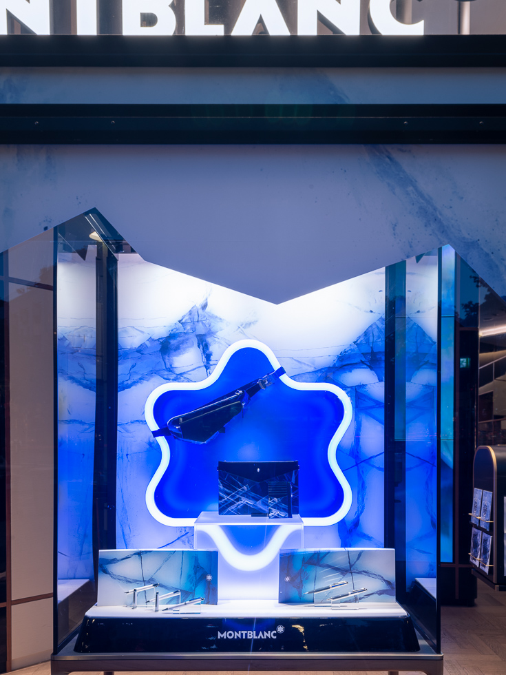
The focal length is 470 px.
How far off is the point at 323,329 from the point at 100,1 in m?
1.99

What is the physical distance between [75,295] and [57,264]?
0.16 m

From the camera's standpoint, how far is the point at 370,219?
7.90ft

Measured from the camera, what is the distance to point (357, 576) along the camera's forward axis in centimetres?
207

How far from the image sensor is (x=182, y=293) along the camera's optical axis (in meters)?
2.31

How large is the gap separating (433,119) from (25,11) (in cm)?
211

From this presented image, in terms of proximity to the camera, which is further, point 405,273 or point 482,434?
point 482,434

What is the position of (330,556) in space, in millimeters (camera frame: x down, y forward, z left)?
(960, 2064, -338)

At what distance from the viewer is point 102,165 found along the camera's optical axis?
7.92 feet

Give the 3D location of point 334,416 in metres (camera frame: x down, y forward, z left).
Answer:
(0.38, 2.29, -0.39)

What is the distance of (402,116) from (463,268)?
0.83 metres

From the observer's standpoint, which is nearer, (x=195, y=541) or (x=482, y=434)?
(x=195, y=541)

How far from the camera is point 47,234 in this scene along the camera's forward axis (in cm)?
207

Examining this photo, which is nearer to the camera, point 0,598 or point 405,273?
point 405,273

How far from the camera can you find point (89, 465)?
2.18m

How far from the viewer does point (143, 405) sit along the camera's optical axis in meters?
2.33

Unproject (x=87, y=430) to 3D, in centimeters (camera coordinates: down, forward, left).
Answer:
(43, 219, 77)

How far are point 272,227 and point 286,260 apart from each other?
25 cm

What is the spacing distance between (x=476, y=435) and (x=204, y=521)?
150 cm

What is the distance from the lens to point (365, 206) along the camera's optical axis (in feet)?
7.91

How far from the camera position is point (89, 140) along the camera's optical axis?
7.79 feet
